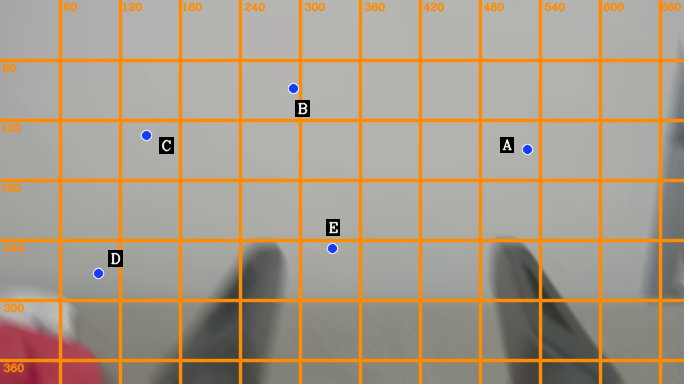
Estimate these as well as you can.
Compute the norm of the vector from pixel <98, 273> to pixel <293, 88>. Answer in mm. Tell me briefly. Estimated: 343 mm.
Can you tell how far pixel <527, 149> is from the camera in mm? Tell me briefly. Roughly 565 mm.
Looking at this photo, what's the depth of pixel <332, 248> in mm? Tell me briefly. Roughly 627 mm from the viewpoint.
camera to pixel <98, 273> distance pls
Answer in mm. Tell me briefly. It's roughly 671 mm from the lens.
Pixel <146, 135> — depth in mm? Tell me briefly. Depth: 604 mm.
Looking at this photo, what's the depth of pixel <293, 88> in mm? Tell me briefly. That's 569 mm.
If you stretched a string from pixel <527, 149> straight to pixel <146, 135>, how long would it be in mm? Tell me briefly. I'd say 429 mm.
